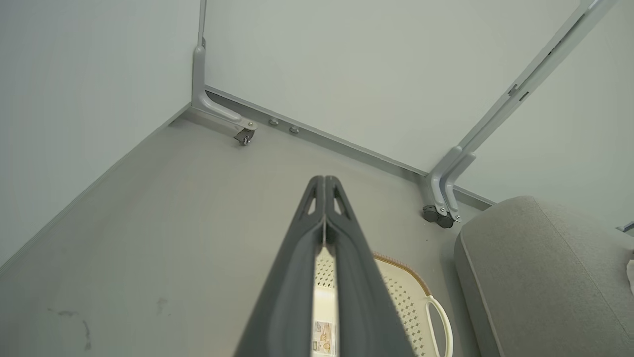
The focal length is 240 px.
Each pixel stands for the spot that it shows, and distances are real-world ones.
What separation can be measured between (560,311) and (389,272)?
315 millimetres

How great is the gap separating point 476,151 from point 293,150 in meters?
0.687

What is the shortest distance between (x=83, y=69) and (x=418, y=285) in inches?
27.55

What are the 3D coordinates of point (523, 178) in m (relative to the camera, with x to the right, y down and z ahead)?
(0.830, 0.033, 0.960)

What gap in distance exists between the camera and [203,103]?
2.402ft

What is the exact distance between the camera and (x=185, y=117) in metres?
0.805

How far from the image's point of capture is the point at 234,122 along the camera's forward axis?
2.523ft

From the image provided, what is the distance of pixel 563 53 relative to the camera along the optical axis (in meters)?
0.675

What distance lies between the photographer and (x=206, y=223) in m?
0.581

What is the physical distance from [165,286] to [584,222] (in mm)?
925

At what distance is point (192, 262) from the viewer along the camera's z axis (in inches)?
20.05

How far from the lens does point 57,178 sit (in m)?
0.367

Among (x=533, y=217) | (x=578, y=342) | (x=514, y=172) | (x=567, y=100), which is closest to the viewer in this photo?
(x=578, y=342)

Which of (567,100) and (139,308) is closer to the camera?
(139,308)

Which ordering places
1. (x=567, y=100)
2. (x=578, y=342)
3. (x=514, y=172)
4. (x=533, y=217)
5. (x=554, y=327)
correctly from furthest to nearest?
(x=514, y=172) > (x=567, y=100) > (x=533, y=217) > (x=554, y=327) > (x=578, y=342)

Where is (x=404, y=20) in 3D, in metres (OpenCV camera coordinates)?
(0.240, -0.418, 0.666)

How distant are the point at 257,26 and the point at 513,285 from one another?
3.056 ft

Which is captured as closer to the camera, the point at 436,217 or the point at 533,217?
the point at 533,217

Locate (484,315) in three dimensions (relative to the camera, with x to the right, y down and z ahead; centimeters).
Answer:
(39.4, 34.3, 55.6)

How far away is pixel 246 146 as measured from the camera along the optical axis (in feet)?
2.689

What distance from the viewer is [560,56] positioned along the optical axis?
0.681 meters

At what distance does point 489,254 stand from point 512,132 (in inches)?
19.50

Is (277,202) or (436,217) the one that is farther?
(436,217)
